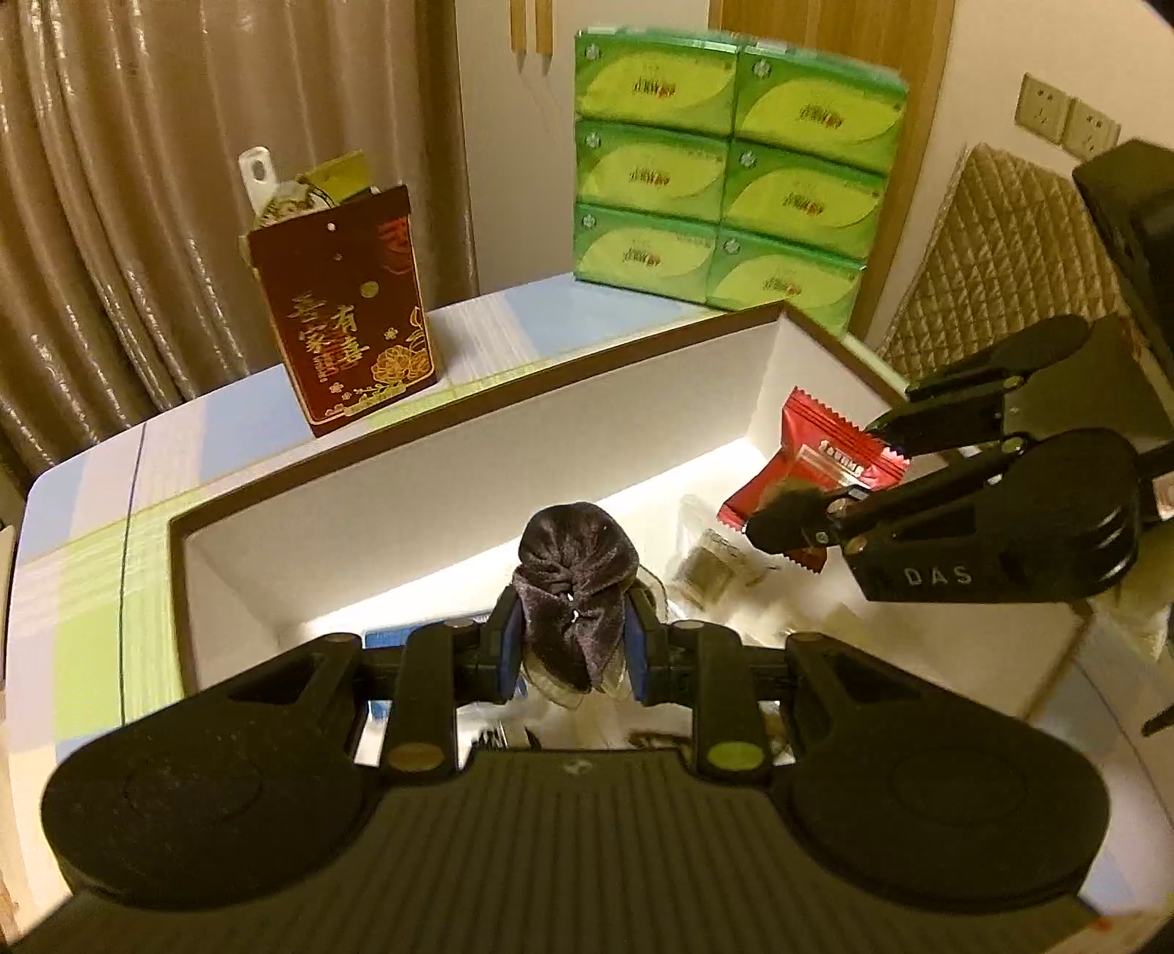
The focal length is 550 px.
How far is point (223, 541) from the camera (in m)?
0.210
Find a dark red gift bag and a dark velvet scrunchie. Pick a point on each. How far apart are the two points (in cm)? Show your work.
Dark red gift bag: at (353, 316), depth: about 32.5 cm
Dark velvet scrunchie: at (577, 566), depth: about 15.4 cm
Offset in the image plane: about 19.5 cm
Depth offset = 32.5 - 15.4 = 17.1 cm
Straight-line distance = sqrt(offset in the image plane^2 + depth offset^2) = sqrt(19.5^2 + 17.1^2) = 25.9 cm
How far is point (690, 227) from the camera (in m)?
0.438
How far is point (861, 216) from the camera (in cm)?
37.2
